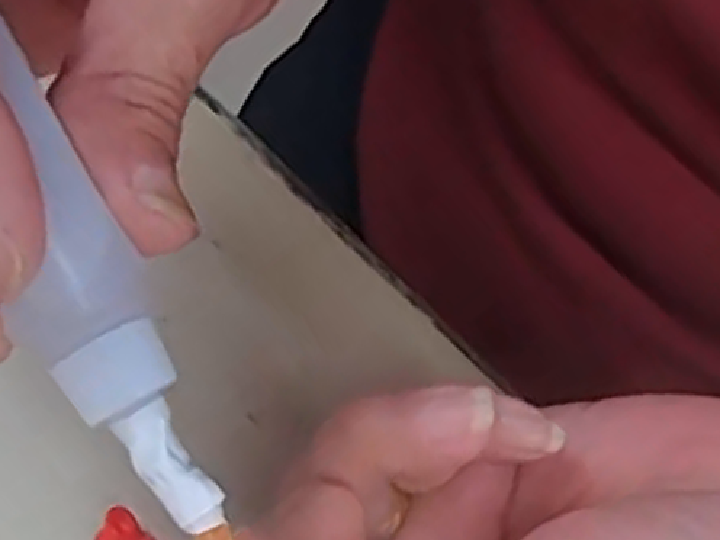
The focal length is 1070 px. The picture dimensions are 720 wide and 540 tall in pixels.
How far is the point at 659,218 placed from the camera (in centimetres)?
26.5

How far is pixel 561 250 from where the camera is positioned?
29.8cm

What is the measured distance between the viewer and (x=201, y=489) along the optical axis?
160mm

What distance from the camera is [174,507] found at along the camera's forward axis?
159 millimetres

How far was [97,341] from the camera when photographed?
157mm

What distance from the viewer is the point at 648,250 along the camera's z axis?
0.27 m

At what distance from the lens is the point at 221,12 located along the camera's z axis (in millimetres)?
177

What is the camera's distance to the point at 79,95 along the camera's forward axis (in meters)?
0.17
